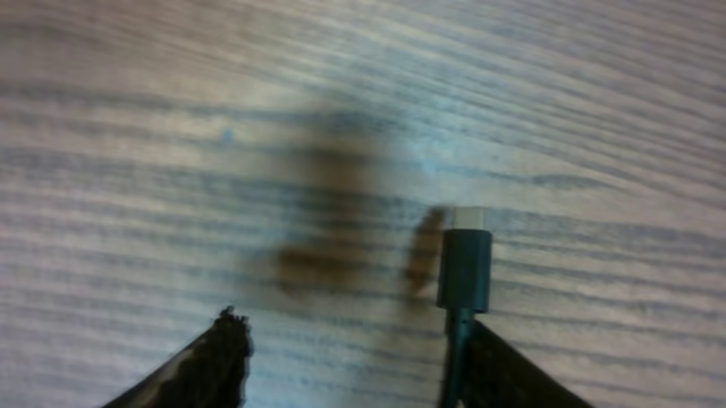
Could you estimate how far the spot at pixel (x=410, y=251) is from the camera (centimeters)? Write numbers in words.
twelve centimetres
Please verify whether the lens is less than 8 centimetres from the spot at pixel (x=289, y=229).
no
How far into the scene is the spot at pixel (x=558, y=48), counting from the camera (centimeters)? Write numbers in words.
twelve centimetres
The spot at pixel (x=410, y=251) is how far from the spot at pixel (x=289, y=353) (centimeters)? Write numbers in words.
five centimetres
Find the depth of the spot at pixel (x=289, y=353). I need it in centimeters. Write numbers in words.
twelve centimetres
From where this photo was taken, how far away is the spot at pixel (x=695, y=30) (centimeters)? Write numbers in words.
twelve centimetres
